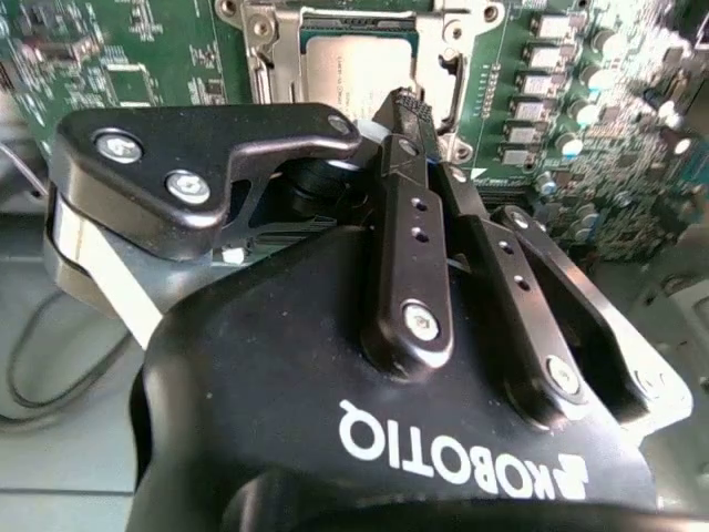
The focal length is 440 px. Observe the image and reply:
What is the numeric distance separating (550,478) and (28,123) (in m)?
0.230

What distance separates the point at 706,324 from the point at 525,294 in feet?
0.473

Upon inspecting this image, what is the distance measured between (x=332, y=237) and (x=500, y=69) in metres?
0.132

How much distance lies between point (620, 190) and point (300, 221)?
174 millimetres

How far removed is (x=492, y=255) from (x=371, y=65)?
0.107 m

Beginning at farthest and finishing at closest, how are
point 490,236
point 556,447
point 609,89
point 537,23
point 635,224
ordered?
point 635,224, point 609,89, point 537,23, point 490,236, point 556,447

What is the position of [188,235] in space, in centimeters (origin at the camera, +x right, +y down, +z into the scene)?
(-2.5, -0.4, 6.7)

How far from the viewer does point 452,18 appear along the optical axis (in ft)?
0.502

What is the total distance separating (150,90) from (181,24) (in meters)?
0.031

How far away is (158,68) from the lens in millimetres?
172

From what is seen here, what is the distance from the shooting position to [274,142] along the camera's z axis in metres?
0.088

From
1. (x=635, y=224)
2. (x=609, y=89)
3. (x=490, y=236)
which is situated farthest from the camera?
(x=635, y=224)

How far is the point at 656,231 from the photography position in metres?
0.223

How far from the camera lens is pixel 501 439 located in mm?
61

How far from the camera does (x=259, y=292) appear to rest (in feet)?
0.202

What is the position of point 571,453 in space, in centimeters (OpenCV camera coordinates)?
(3.2, 2.8, 6.5)

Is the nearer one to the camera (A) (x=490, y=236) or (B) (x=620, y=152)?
(A) (x=490, y=236)

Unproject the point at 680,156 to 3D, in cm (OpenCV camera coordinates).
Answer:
(14.6, -4.8, 19.5)

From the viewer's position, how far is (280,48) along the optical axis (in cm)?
15.9

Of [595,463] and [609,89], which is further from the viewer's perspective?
[609,89]

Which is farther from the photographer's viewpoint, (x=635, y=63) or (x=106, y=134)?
(x=635, y=63)

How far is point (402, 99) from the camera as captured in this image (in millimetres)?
136

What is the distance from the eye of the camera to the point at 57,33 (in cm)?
15.9
